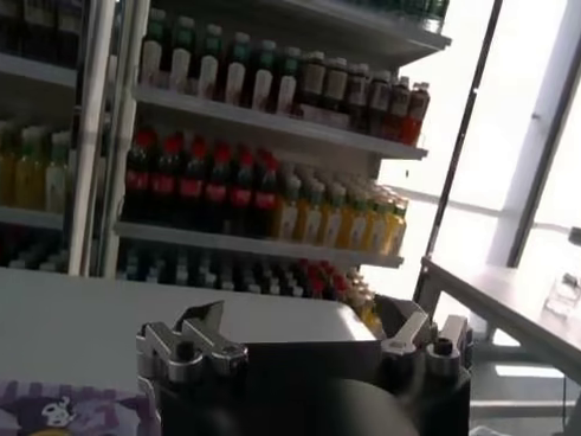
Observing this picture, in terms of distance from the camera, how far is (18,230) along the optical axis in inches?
45.08

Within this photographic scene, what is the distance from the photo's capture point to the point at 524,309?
79.9cm

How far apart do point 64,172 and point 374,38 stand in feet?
3.249

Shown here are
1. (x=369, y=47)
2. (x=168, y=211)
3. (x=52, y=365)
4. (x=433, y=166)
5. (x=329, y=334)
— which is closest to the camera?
(x=52, y=365)

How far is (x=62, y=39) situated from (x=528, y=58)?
81.25 inches

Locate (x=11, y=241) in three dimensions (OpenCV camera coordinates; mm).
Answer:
(-802, 66, 1107)

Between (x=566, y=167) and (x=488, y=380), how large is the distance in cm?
126.1

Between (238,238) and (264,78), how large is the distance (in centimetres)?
45.7

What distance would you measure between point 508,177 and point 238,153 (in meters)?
1.600

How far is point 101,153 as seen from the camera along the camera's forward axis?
0.971 metres

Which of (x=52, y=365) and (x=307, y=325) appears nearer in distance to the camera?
(x=52, y=365)

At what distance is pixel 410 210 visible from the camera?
1.864 metres

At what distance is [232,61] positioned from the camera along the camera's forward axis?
1.080m

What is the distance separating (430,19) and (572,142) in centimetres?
146.0

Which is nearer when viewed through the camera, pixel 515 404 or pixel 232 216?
pixel 232 216

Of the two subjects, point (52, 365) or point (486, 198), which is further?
point (486, 198)

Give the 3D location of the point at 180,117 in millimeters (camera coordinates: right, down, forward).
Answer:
(-379, -345, 1340)

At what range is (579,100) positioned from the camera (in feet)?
6.855

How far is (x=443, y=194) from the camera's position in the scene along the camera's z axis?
3.760ft

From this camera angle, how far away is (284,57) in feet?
3.642

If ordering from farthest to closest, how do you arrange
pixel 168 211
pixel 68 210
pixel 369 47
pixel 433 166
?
pixel 433 166 > pixel 369 47 > pixel 168 211 > pixel 68 210

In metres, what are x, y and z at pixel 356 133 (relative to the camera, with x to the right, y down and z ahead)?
(0.196, -0.249, 1.146)

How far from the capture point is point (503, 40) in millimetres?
1892
